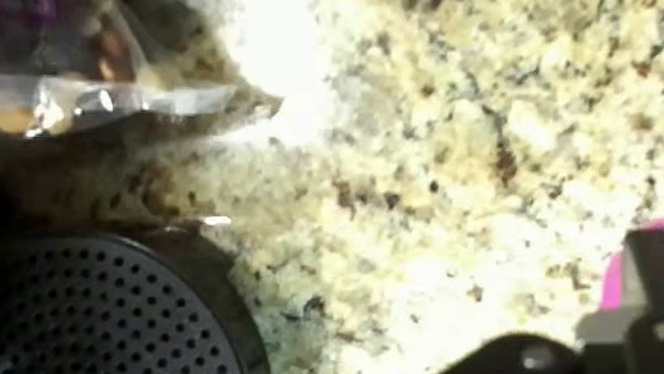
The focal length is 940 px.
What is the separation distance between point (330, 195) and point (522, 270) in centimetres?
7.0

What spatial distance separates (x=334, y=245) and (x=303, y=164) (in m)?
0.029

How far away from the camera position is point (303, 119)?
0.325 meters

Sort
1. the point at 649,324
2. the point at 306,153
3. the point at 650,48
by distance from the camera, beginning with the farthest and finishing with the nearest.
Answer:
the point at 306,153 > the point at 650,48 > the point at 649,324

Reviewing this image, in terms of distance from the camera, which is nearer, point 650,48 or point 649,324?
point 649,324

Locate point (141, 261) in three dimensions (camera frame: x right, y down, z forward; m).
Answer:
(-0.058, 0.024, 0.310)

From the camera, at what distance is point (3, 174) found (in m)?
0.368

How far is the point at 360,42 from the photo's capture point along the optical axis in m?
0.316

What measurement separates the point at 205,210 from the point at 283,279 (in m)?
0.037

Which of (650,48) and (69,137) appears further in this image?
(69,137)

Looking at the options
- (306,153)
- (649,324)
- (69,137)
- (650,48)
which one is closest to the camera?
(649,324)

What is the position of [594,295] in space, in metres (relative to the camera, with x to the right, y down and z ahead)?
(0.083, 0.035, 0.291)

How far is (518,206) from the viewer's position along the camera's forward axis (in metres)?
0.299

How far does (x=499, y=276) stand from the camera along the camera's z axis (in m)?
0.302

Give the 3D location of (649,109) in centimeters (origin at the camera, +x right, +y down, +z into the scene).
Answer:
(9.8, -2.5, 28.2)

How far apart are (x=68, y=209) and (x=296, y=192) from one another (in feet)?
0.283

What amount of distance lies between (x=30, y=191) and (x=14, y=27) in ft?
0.292

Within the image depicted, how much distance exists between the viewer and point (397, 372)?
317mm

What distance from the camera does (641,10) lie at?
281 millimetres

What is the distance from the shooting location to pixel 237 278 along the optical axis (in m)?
0.337

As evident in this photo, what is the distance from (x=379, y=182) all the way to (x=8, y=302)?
0.124 metres

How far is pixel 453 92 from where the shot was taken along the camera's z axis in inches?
12.01
